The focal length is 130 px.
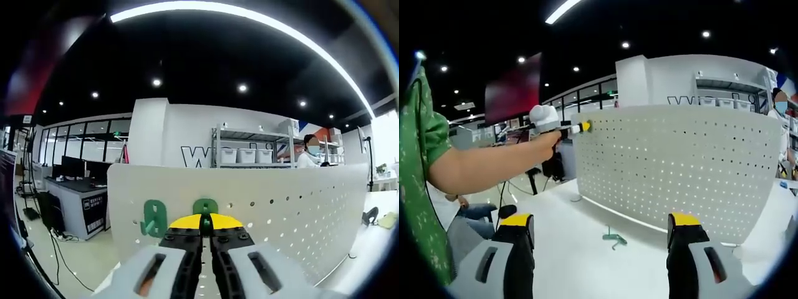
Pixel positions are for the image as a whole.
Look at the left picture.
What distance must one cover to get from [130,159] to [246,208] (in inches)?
97.82

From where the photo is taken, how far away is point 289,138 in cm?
213.1

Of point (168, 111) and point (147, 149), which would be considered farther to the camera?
point (168, 111)

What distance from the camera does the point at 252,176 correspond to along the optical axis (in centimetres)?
13.3

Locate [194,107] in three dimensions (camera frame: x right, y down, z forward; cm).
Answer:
(-17.7, -96.5, 275.3)

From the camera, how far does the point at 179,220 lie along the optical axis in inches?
3.79

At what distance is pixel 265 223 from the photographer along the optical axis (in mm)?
126

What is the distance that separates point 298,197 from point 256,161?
2.12 meters

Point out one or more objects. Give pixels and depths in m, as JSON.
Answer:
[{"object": "white pegboard panel", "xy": [287, 205], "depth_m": 0.131}, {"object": "green hook", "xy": [205, 207], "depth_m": 0.123}, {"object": "person", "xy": [310, 157], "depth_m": 1.177}]

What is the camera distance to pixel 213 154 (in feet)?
8.48

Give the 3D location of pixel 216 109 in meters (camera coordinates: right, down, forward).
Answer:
(0.301, -0.950, 2.789)

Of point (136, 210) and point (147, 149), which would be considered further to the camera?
point (147, 149)

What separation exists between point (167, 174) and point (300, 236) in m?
0.21

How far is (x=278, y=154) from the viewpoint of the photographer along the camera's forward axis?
8.848ft

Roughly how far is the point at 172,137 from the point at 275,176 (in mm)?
2592

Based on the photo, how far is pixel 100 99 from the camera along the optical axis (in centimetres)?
269.6

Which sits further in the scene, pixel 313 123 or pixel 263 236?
pixel 313 123

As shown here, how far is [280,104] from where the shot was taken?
9.222 ft
